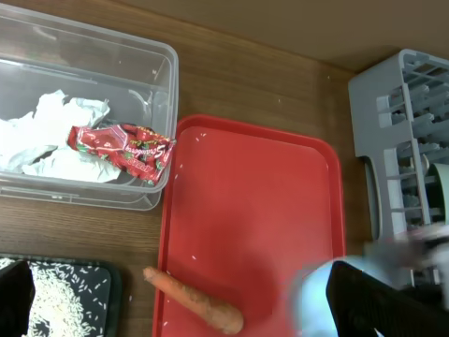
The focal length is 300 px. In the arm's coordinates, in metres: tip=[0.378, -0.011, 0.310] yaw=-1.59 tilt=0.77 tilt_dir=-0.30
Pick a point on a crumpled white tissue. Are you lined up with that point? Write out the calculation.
Crumpled white tissue: at (37, 140)
Spot straight below the gripper: (116, 258)
Gap right in the picture: about -0.105 m
Gap up in the picture: about 0.136 m
Picture right, in the arm's axes = (cos(yaw), sin(yaw)) = (cos(-1.59), sin(-1.59)) = (-0.019, -1.000)
Picture up, in the arm's axes = (-sin(yaw), cos(yaw)) = (1.000, -0.019)
Move = gap right * picture right + gap up * picture up = -0.105 * (-0.019, -1.000) + 0.136 * (1.000, -0.019) = (0.138, 0.102) m
New position = tip + move = (0.378, -0.011) + (0.138, 0.102) = (0.516, 0.091) m
Distance to move = sqrt(0.138^2 + 0.102^2) = 0.172 m
Lined up (within 0.02 m)? 0.172 >= 0.02, so no
